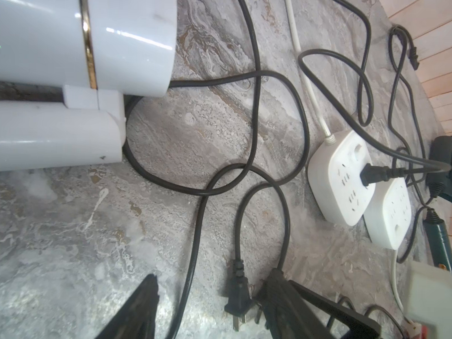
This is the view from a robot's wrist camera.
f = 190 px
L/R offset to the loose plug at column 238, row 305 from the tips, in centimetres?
right by 2.1 cm
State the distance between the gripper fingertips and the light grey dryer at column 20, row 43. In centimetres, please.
12.4 cm
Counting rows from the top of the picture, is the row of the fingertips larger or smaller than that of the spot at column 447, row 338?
smaller
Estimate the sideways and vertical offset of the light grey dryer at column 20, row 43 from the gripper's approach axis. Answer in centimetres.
left by 7.4 cm and up by 9.7 cm
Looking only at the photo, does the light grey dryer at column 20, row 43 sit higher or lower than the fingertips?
higher
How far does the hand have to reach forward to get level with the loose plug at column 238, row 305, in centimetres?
3.4 cm
